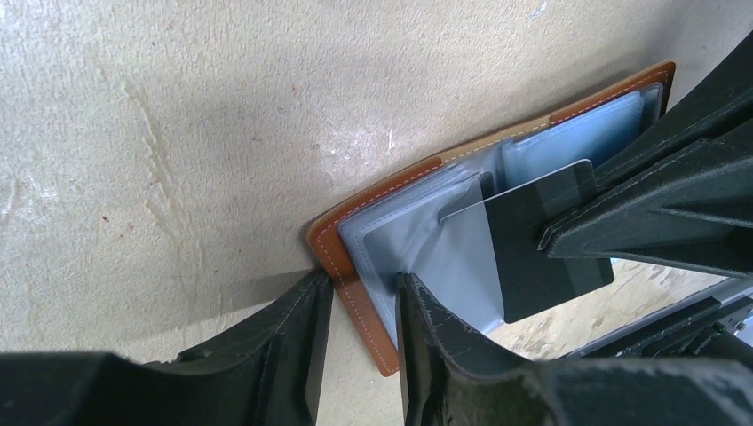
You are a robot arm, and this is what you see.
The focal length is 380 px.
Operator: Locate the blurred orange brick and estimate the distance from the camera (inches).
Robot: This image doesn't seem to have a blurred orange brick in it.
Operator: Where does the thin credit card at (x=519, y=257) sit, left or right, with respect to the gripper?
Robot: Right
